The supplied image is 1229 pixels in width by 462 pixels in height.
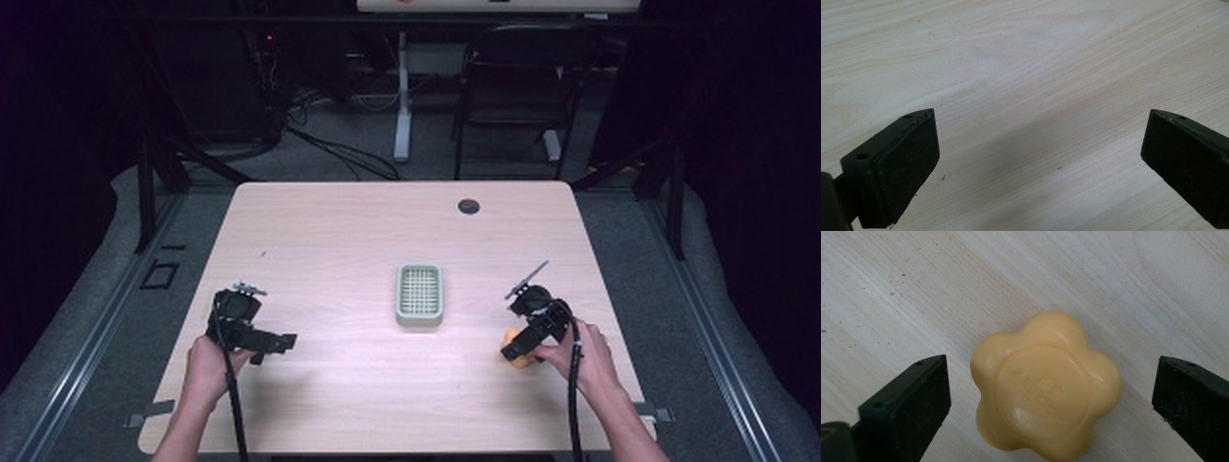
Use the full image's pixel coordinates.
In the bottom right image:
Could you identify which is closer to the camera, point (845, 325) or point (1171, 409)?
point (1171, 409)

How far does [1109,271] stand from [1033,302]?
0.043 m

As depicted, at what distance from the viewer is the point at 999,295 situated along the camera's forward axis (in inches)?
5.04

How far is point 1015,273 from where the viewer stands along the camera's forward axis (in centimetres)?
12.7

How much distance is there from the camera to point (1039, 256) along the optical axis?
0.411 feet

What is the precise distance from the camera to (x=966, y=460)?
13.5 cm

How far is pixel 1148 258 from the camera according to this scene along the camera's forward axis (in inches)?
4.77

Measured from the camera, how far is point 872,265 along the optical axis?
0.132 metres

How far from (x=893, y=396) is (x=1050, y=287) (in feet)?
0.296

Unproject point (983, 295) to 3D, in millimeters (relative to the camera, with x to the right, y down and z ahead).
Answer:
(-22, -27, 129)

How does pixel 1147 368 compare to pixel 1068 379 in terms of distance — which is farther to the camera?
pixel 1147 368

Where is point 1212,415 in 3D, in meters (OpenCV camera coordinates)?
(0.054, 0.020, 0.066)

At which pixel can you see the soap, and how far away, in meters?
(1045, 386), 0.093 meters

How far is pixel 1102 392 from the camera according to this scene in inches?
3.64

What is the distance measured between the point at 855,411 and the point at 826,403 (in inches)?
0.71

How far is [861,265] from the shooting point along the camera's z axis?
0.133 meters

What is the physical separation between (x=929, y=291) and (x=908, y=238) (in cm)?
3.0
